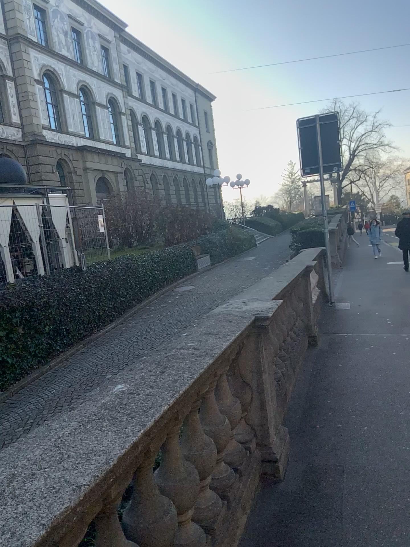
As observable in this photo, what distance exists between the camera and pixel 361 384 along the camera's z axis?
14.0 feet

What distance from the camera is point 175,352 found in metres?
1.90

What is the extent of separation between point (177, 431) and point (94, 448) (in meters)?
0.80

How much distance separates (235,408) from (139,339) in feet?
2.69

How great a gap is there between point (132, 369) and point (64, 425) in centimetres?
48

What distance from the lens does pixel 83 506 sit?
1015 millimetres

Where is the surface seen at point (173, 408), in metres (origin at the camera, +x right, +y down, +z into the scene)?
(-0.10, 0.46, 1.49)

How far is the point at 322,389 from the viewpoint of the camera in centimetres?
424

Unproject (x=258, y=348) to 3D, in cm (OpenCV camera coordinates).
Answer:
(34, 51, 286)

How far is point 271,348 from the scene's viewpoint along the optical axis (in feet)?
11.8

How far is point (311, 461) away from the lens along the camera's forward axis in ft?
9.78

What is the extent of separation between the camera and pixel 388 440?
3.19 m

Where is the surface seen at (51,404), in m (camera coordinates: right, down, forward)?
(-0.49, 0.44, 1.45)

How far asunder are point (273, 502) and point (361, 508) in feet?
1.56

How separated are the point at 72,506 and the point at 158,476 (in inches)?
35.8

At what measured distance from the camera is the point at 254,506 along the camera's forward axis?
255cm

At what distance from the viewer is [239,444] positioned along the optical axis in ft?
8.79
